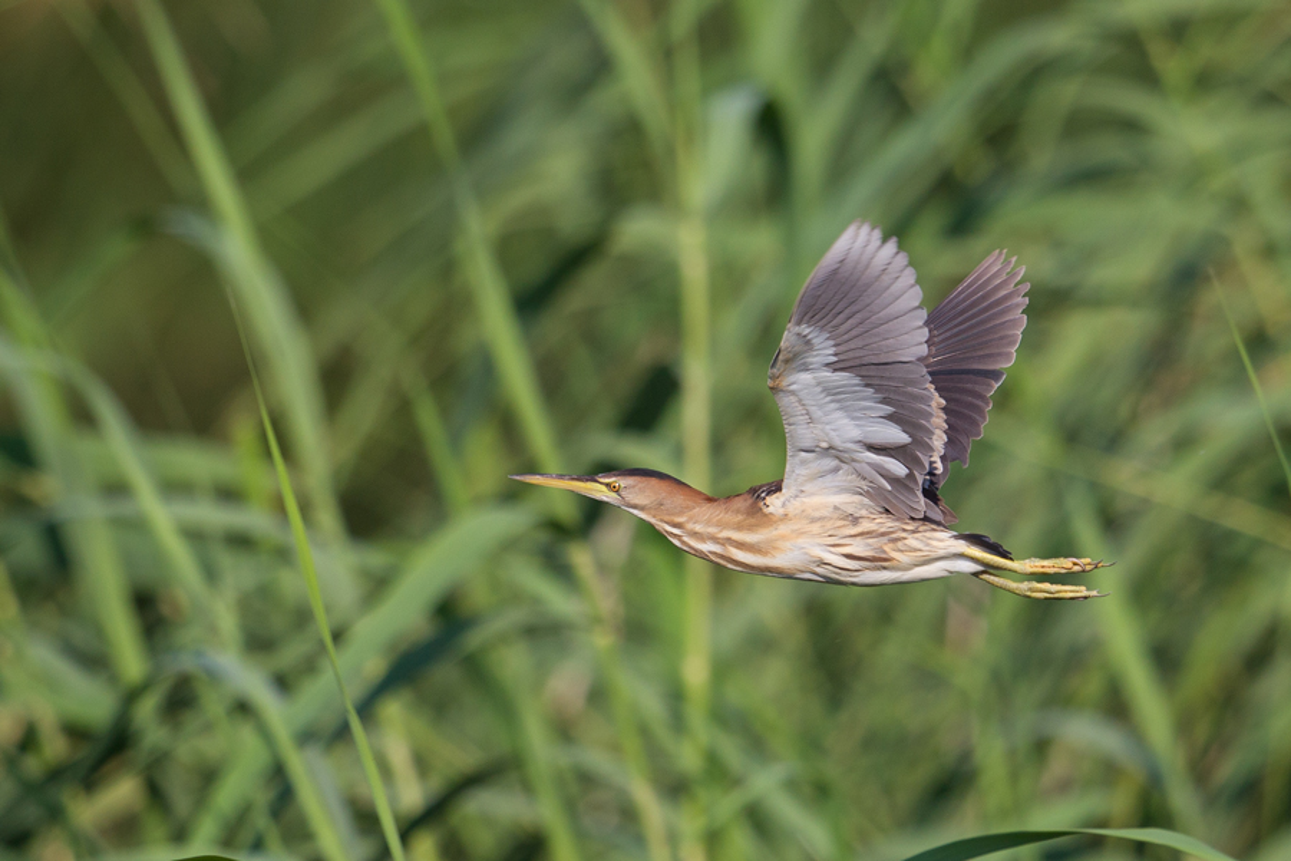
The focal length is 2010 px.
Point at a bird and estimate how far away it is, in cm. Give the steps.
Pixel: (862, 436)
Opposite edges: (712, 561), (1026, 290)
Size in the image = √((1026 − 712)² + (561 − 290)²) = 415 px
Physical size ≈ 28.0 cm
Distance = focal length × physical size ÷ size in the image = 2010 × 28.0 ÷ 415 = 135.6 cm
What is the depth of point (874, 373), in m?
1.302
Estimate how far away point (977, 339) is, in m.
1.387
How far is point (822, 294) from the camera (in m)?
1.277
